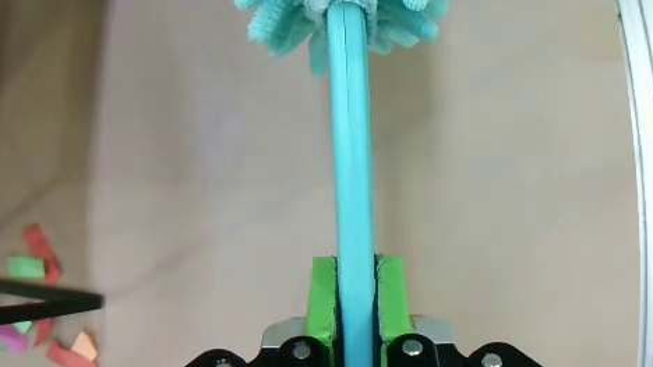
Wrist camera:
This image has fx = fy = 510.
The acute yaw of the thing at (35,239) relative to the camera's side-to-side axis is 53°.
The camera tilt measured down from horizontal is 80°.
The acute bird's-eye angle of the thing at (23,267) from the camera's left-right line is 6°.
